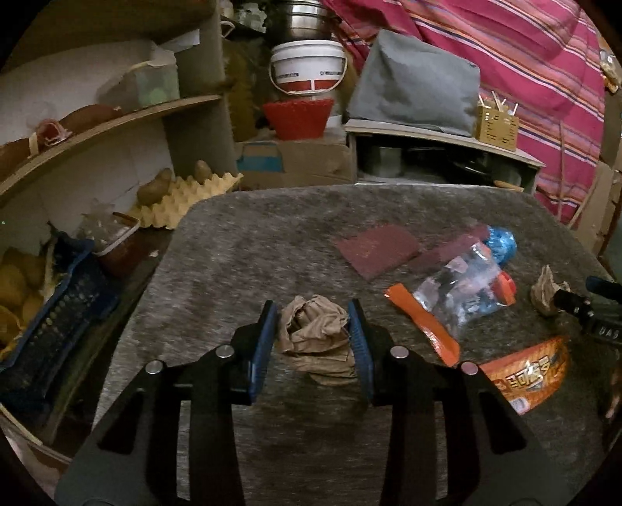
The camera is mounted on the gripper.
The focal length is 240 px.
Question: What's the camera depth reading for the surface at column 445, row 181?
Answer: It's 80.9 cm away.

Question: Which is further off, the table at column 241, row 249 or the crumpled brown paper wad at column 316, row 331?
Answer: The table is further.

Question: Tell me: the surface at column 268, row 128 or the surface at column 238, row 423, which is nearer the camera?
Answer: The surface at column 238, row 423 sits closer.

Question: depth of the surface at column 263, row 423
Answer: Roughly 12.8 cm from the viewpoint.

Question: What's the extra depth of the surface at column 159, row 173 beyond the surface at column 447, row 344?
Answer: Depth difference is 47.6 cm.

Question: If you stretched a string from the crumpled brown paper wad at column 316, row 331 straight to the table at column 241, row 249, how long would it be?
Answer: Straight line: 19.1 cm.

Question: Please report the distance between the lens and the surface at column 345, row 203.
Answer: The surface at column 345, row 203 sits about 34.6 cm away.

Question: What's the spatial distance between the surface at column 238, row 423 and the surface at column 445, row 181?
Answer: 97.1 cm or so.

